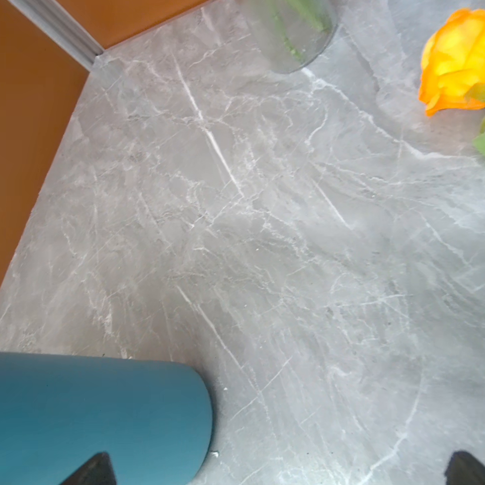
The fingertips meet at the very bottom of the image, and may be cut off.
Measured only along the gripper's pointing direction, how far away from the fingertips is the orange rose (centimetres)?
20.3
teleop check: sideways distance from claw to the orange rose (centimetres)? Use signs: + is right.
+12.9
